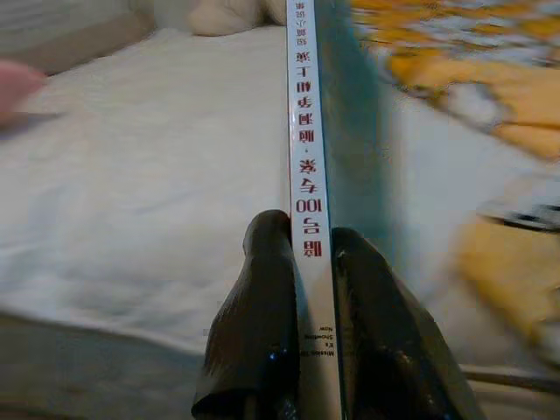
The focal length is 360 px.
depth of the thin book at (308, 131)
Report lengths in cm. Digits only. 9.5
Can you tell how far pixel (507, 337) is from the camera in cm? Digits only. 24.6
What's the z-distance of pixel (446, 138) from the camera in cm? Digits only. 40.3
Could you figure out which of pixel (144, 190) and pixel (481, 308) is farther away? pixel (144, 190)
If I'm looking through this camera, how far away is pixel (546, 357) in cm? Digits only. 23.5
